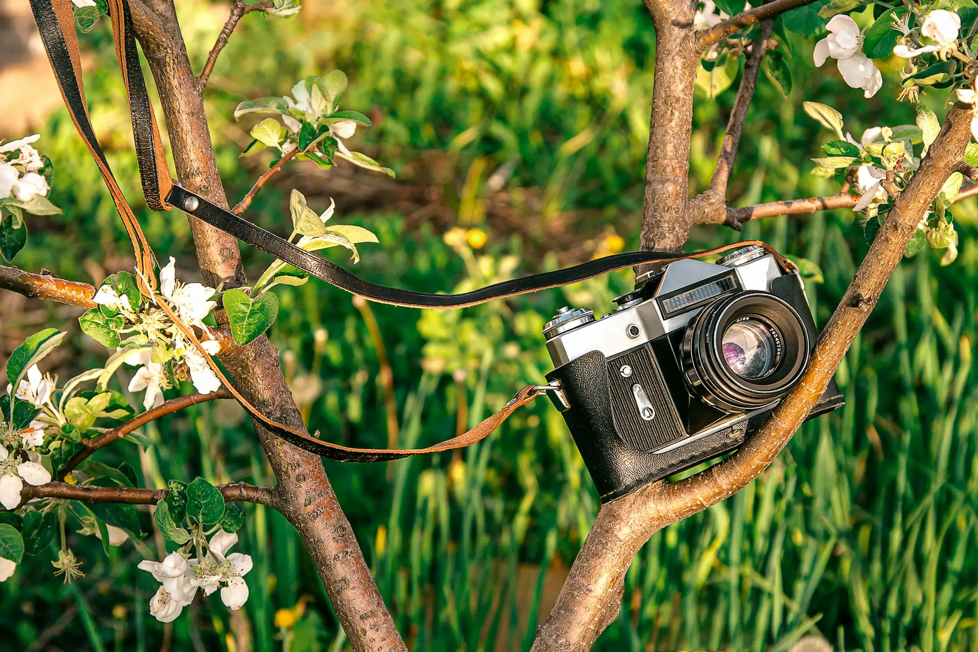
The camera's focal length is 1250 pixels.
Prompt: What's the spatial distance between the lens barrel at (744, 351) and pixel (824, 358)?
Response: 6.7cm.

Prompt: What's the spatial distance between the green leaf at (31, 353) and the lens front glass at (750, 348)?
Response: 35.8cm.

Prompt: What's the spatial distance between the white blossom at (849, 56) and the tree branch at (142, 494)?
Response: 39.7cm.

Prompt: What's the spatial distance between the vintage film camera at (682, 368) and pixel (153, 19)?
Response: 31.1cm.

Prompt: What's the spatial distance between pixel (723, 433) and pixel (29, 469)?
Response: 34.8cm.

